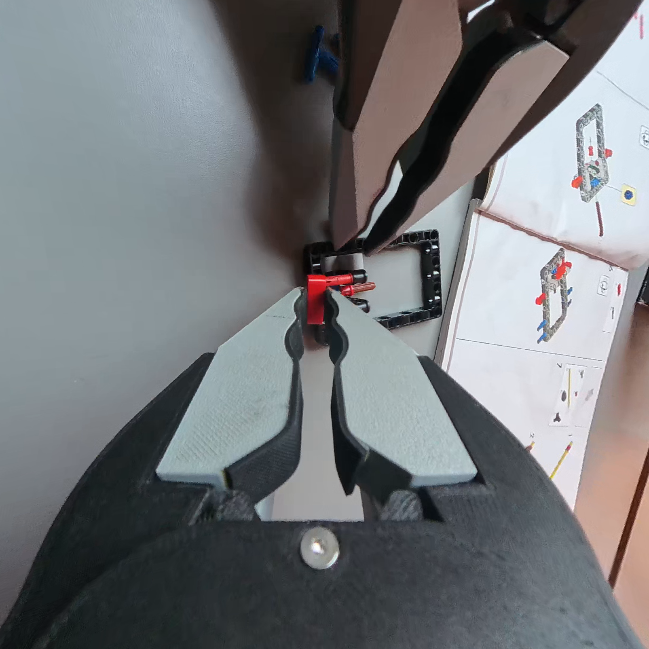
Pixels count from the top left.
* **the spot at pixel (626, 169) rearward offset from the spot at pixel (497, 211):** 4.3 cm
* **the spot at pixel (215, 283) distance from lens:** 16.2 cm
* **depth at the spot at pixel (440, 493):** 6.2 cm
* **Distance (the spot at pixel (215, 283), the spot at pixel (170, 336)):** 3.4 cm
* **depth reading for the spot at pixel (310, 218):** 17.6 cm
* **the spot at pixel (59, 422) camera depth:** 14.4 cm
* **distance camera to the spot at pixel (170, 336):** 15.7 cm
